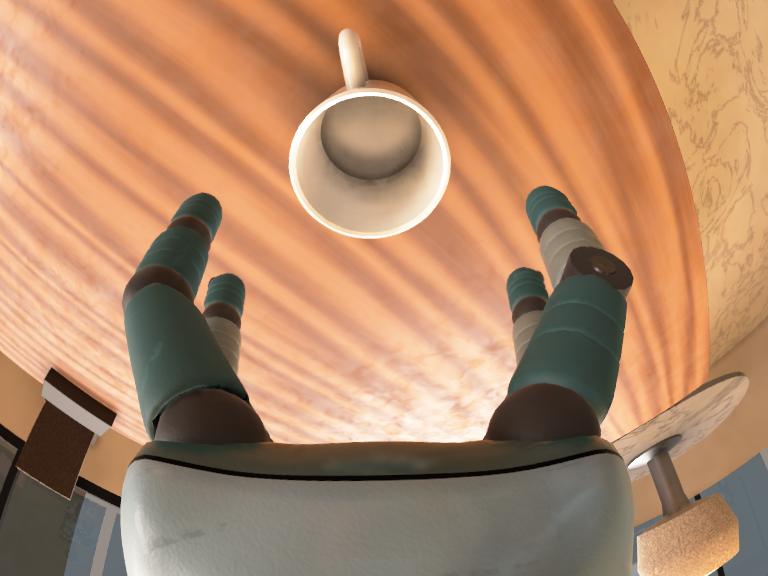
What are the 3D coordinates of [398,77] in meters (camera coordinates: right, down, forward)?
(0.011, -0.157, 0.224)

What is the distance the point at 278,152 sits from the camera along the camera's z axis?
0.258m

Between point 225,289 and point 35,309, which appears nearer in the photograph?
point 225,289

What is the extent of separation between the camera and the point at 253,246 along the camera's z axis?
0.314m

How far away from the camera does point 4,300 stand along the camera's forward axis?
13.68 inches

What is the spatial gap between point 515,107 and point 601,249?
21.5 centimetres

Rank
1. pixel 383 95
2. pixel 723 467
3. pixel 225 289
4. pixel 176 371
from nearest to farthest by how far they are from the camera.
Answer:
pixel 176 371
pixel 225 289
pixel 383 95
pixel 723 467

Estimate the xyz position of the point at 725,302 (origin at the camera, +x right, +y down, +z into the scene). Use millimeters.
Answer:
(2213, 94, 1448)

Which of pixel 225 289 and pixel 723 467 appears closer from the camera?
pixel 225 289

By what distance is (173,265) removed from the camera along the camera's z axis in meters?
0.075

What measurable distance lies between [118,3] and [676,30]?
1453 millimetres

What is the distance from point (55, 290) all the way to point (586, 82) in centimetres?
68.0

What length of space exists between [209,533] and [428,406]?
503 millimetres

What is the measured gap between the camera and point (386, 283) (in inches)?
13.66

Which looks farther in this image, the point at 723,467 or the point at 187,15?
the point at 723,467

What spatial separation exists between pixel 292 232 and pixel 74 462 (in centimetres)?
158.9

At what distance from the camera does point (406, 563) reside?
25 mm

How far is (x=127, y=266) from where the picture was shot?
32.1 cm

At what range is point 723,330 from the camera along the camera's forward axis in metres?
1.632

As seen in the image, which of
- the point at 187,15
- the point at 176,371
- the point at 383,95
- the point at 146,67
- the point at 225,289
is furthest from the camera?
the point at 146,67

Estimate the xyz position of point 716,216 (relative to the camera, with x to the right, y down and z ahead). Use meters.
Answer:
(1.591, -0.342, 1.076)

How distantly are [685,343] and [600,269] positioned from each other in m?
0.632

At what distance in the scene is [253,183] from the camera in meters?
0.274
